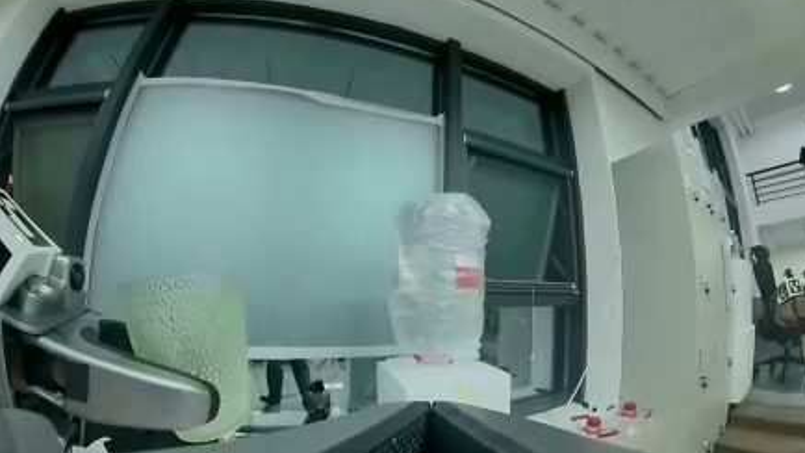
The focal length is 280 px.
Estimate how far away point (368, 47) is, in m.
1.45
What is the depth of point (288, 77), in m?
1.26
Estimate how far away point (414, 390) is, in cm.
61.4
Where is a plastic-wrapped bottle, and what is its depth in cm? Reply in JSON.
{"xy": [438, 296], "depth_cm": 69.7}
